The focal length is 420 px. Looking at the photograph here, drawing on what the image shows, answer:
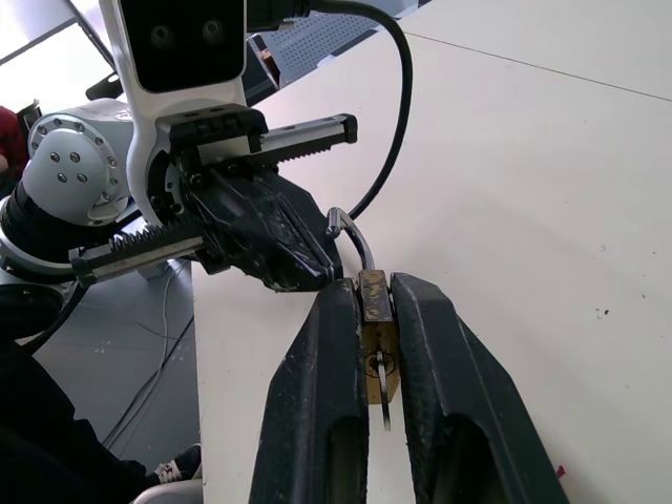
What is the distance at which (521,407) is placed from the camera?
0.06m

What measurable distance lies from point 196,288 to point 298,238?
270 millimetres

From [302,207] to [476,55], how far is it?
41.9 centimetres

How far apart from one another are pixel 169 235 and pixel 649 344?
0.20 metres

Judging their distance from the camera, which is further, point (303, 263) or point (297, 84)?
point (297, 84)

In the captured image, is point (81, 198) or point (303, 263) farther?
point (81, 198)

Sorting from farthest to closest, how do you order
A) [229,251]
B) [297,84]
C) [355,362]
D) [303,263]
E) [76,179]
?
[297,84] > [76,179] > [229,251] > [303,263] > [355,362]

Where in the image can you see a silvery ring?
(352, 234)

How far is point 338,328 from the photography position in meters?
0.07

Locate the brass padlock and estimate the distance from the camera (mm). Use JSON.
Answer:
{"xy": [375, 316], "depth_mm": 84}

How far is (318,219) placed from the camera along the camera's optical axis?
0.11m

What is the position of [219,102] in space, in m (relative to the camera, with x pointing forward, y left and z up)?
(0.157, 0.043, 0.057)

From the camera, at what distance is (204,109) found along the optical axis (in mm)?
152

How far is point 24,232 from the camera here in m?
0.23

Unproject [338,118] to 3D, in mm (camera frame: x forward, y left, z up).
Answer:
(171, -3, 55)

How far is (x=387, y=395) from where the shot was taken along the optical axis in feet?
0.29

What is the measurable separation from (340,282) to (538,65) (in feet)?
1.29

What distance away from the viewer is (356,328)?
74 mm

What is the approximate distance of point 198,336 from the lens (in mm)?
306
